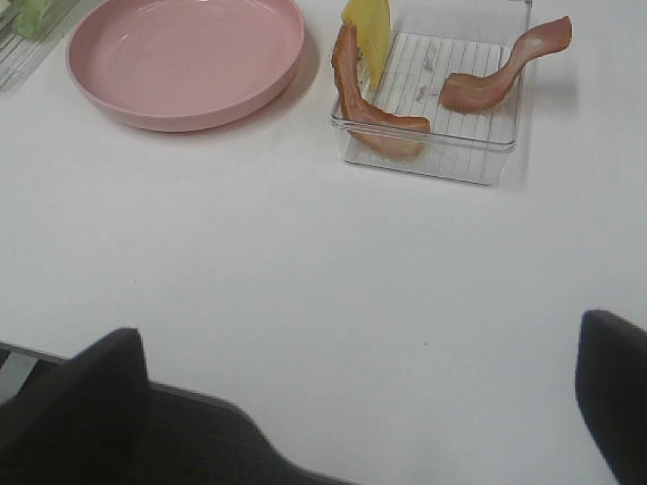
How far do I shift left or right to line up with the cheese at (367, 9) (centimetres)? right 1.9 centimetres
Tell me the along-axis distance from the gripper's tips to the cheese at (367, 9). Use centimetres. 37.7 centimetres
